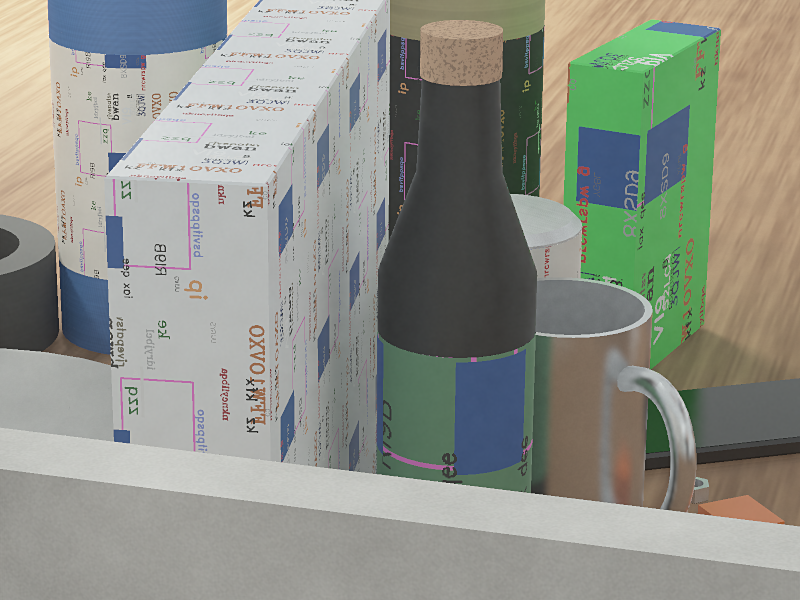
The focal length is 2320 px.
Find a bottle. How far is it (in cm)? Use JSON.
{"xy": [457, 285], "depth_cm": 84.4}
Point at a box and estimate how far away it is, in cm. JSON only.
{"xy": [646, 168], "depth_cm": 109.7}
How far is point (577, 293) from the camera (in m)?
0.960
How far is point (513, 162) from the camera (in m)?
1.168
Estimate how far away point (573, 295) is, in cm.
96.1
